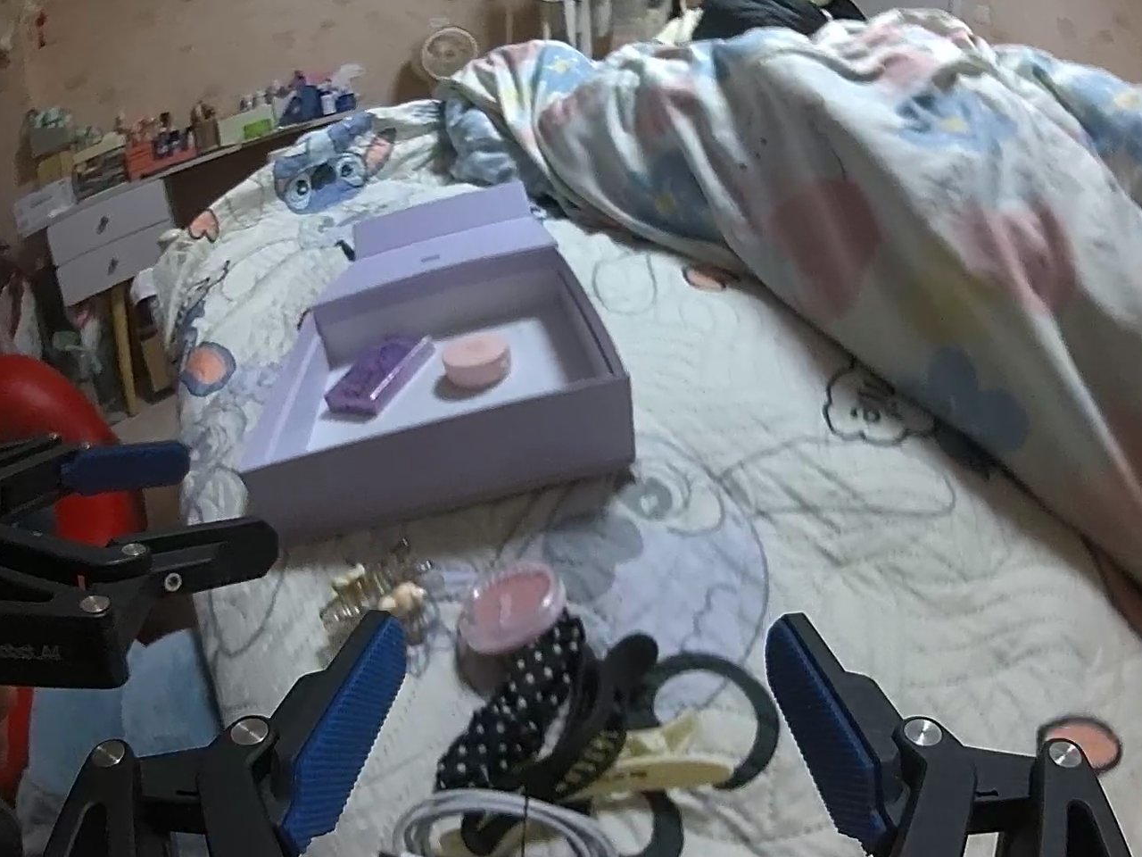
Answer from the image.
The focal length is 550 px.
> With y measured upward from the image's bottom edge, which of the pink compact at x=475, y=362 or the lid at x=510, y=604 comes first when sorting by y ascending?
the lid
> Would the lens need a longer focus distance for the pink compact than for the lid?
yes
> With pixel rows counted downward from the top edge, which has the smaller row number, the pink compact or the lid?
the pink compact
